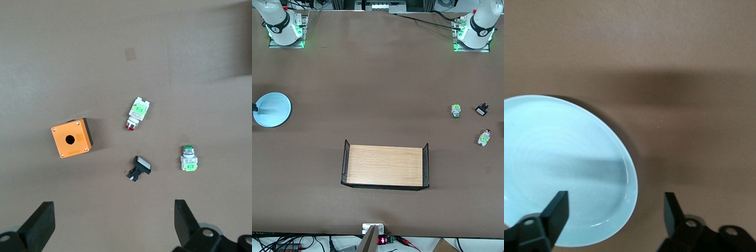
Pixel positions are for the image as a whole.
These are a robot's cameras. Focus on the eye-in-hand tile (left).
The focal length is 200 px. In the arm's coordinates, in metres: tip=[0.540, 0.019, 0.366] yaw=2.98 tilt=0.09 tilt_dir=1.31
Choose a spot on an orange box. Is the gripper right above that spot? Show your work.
Orange box: pixel (70, 138)
Going straight down, the gripper lands at: (126, 128)
Offset right in the image ≈ -0.131 m
Offset up in the image ≈ -0.017 m
Image right, in the arm's axes = (cos(yaw), sin(yaw)) = (cos(2.98), sin(2.98)) = (-0.987, 0.161)
Image up, in the arm's axes = (-sin(yaw), cos(yaw)) = (-0.161, -0.987)
Move = offset right * image right + offset up * image up = -0.131 * (-0.987, 0.161) + (-0.017) * (-0.161, -0.987) = (0.132, -0.004) m
Goal = tip + move = (0.540, 0.019) + (0.132, -0.004) = (0.672, 0.015) m
Length of the move = sqrt(0.132^2 + (-0.004)^2) = 0.132 m
Lined up (within 0.02 m)? 0.132 >= 0.02, so no
